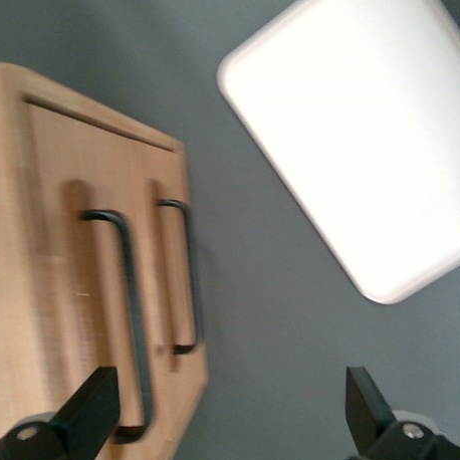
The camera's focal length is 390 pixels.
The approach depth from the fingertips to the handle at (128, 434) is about 121 mm.
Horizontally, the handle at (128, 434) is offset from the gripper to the left.
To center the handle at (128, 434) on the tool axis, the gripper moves 84 mm left and 109 mm down.
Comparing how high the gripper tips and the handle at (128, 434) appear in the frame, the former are higher.
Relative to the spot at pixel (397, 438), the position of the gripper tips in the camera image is higher.
